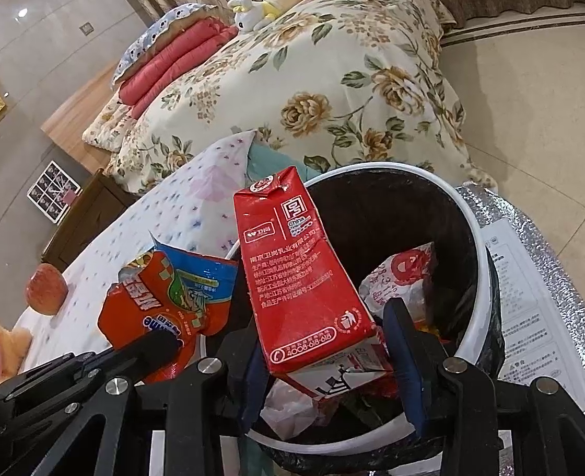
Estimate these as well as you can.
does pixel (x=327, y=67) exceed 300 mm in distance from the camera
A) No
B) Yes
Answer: B
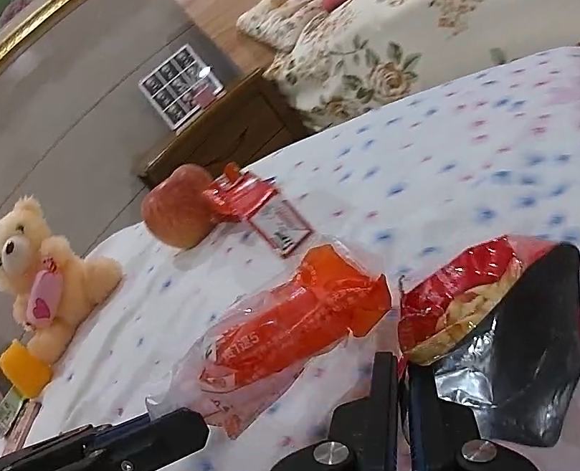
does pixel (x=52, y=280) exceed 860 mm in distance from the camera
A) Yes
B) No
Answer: B
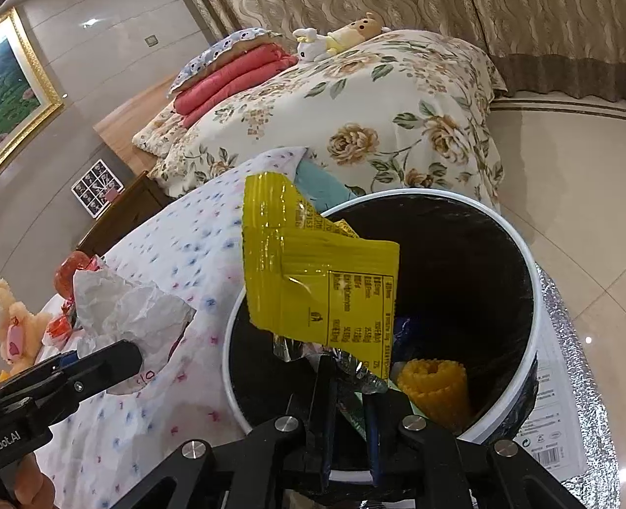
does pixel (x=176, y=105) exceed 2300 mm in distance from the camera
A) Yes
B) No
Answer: B
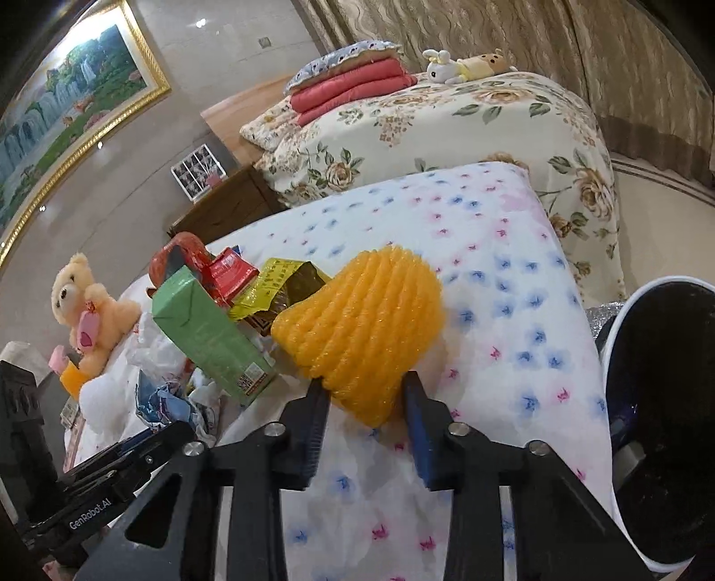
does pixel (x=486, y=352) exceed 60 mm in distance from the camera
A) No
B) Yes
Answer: B
